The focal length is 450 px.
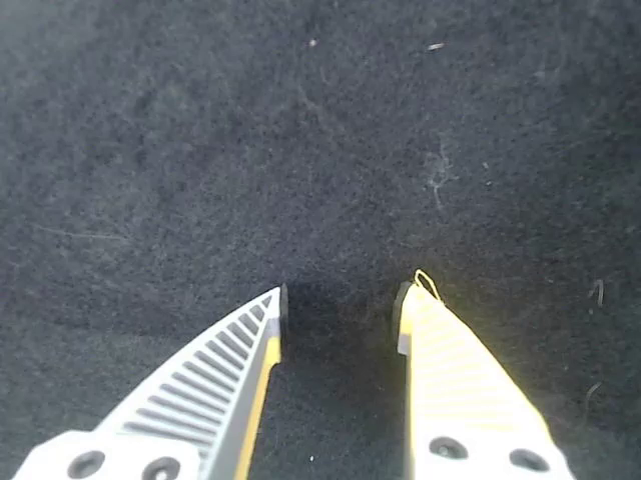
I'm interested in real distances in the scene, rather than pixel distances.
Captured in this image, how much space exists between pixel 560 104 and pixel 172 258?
3.88 inches

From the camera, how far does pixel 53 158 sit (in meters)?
0.112

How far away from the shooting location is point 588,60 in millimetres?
98

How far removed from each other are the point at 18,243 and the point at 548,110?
0.133 metres

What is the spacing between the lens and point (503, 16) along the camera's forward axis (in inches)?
3.83

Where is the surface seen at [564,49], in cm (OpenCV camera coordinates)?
(5.5, -4.0, 9.8)

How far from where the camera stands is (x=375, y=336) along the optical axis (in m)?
0.121

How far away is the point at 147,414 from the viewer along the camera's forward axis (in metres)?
0.082

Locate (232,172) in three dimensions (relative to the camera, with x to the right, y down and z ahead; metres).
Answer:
(-0.019, -0.015, 0.110)

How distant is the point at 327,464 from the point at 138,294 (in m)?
0.073

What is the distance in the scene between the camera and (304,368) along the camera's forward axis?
4.91 inches

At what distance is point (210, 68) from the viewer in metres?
0.104

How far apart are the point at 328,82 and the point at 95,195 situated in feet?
0.208

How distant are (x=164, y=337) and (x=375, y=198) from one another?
0.223 ft

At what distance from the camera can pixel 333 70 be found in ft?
0.336

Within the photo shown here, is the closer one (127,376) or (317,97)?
(317,97)

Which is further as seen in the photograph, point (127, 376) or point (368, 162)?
point (127, 376)

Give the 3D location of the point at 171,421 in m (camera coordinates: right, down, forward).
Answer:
(-0.024, 0.033, 0.081)

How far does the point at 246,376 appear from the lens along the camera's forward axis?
0.298 ft

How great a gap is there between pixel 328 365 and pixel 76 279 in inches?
2.78
